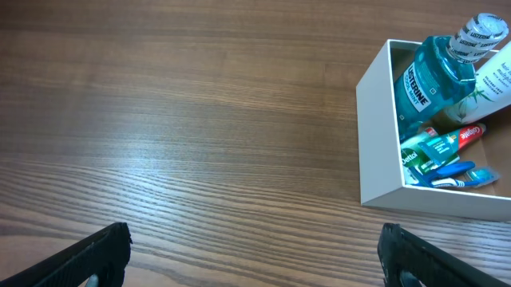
The left/right displacement of the mouthwash bottle relative to the tool tip is 189mm right.
Relative to the gripper, the white printed label at x=419, y=100 is on the right.
Projected onto the approach axis, the distance from the fingertips to the white printed label at x=419, y=100 comes to 220mm.
The camera sees the mouthwash bottle at a depth of 269mm.
